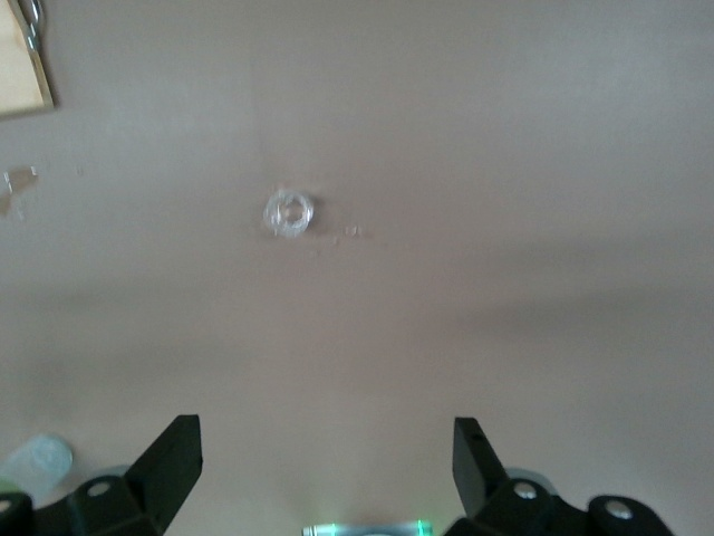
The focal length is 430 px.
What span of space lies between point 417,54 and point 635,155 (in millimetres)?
287

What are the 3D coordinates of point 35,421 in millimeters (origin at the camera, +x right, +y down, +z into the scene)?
(-474, 221, 624)

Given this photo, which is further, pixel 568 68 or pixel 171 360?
pixel 171 360

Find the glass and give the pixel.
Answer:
[289, 212]

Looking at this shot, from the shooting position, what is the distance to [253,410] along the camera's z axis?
61.1 centimetres

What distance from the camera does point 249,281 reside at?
0.56m

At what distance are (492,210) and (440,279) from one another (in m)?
0.11

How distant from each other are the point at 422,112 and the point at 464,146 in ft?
0.21

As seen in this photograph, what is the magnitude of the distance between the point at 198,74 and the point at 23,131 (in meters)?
0.23

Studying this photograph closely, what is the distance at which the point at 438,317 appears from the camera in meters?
0.57

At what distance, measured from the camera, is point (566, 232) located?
53.8cm

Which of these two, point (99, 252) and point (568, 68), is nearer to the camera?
point (568, 68)

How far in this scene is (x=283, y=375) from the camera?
596mm

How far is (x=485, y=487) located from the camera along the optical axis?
114 mm

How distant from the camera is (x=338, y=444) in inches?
24.50

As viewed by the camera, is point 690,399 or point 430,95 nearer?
point 430,95

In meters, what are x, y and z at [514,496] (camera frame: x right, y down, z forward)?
(0.037, 0.054, 0.102)

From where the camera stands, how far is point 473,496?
0.12 m
